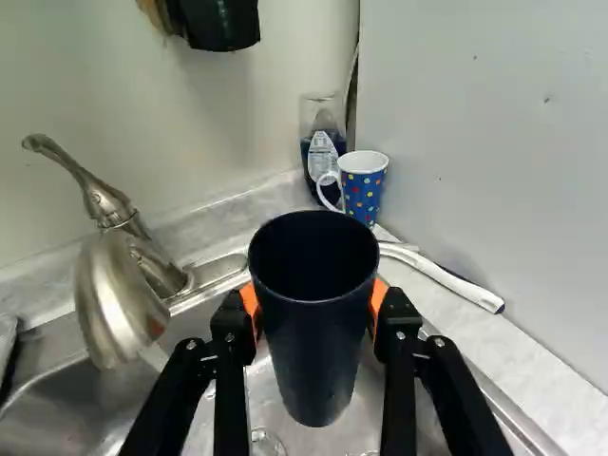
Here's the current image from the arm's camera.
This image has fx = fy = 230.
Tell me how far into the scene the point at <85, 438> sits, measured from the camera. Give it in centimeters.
35.3

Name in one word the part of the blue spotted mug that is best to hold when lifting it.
Handle

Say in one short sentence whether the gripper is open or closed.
The gripper is closed around a dark cup.

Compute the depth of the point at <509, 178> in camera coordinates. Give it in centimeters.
26.2

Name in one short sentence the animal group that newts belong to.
Newts are amphibians.

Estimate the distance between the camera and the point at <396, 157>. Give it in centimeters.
39.3

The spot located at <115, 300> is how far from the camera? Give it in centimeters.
15.6

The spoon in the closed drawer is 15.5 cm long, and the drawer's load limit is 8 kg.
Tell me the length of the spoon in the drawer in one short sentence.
The spoon is 15.5 cm long.

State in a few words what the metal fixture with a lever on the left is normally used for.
Dispensing water into the sink.

